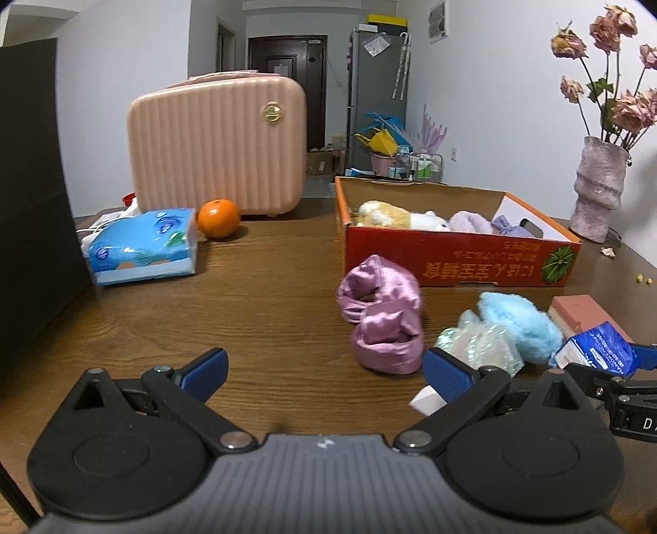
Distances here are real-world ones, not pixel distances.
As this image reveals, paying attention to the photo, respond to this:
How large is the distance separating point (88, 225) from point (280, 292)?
51.8 cm

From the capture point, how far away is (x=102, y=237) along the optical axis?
29.5 centimetres

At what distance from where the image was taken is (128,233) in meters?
0.313

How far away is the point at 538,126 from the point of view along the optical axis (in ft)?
2.987

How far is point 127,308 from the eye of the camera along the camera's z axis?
0.925ft

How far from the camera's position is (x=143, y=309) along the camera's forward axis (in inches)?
11.13

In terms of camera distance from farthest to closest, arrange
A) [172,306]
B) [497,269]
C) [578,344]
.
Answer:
[497,269] > [172,306] > [578,344]

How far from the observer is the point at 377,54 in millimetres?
2346

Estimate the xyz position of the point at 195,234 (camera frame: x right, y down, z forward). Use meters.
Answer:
(-0.183, -0.056, 0.398)

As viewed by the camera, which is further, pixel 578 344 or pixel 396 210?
pixel 396 210

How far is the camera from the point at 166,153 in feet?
1.374

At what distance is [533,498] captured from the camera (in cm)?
3.4

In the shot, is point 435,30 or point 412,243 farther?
point 435,30

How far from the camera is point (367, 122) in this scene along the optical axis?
8.680 ft

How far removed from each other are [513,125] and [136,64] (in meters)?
2.884

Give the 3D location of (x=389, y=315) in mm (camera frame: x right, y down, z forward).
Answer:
(42, 27, 202)

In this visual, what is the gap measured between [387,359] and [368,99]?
9.744 ft

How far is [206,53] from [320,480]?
335.3 centimetres

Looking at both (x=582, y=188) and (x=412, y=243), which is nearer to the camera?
(x=412, y=243)

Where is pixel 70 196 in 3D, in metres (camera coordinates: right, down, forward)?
(-2.766, -0.848, 2.358)

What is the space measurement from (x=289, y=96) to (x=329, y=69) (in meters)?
4.395

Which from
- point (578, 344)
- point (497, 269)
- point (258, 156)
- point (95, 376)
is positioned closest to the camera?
point (95, 376)

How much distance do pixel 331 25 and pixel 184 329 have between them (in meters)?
4.842
